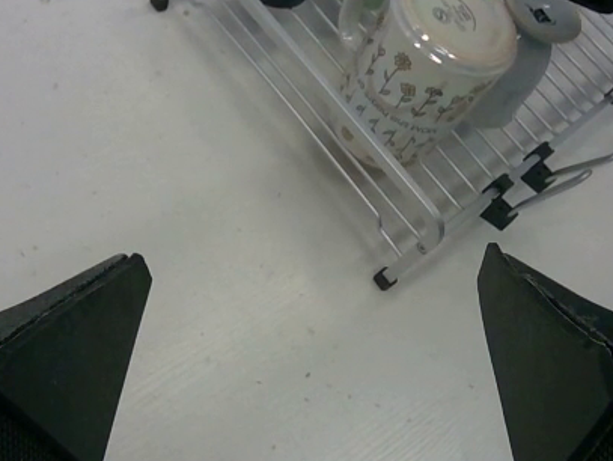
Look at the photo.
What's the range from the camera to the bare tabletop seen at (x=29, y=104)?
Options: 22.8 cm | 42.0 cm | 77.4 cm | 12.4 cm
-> 42.0 cm
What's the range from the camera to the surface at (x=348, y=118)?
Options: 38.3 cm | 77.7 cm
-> 38.3 cm
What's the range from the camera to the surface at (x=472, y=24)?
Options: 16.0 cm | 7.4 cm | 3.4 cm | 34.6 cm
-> 34.6 cm
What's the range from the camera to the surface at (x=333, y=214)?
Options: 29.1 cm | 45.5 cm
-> 45.5 cm
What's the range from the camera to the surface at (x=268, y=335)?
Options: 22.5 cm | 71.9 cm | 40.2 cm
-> 40.2 cm
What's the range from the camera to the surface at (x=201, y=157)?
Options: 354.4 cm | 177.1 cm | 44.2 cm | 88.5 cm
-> 44.2 cm
